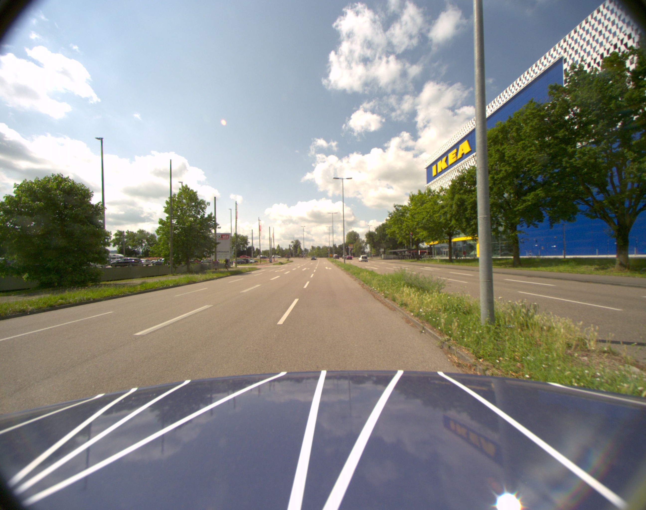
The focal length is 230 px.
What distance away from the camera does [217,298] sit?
33.9 ft

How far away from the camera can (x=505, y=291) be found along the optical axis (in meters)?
9.82

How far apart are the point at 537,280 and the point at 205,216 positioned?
31120mm

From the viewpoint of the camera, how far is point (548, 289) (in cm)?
1101

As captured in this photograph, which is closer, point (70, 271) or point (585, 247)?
point (70, 271)

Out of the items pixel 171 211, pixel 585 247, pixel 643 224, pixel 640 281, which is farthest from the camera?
pixel 585 247

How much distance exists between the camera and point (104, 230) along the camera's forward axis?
1410 cm

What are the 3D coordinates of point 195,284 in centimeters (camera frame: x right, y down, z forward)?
(-957, 200, 1686)

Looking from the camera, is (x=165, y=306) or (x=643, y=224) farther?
(x=643, y=224)

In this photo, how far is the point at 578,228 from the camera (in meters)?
31.9

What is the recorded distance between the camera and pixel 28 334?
575 centimetres

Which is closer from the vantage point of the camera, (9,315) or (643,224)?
(9,315)

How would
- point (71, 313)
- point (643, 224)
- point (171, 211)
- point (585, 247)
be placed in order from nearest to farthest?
point (71, 313) → point (171, 211) → point (643, 224) → point (585, 247)

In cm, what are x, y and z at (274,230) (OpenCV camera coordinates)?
(-1568, -846, 7104)

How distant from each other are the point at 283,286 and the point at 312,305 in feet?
20.0

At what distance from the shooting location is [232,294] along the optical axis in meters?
11.0

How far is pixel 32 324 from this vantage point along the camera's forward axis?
22.1 feet

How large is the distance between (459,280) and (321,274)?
426 inches

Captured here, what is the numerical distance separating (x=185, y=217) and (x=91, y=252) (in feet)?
36.8

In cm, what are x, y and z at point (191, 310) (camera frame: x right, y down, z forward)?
(-452, 182, 774)

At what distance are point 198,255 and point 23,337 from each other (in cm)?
2014

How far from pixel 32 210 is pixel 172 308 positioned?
437 inches

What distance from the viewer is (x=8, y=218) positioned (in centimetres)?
1227
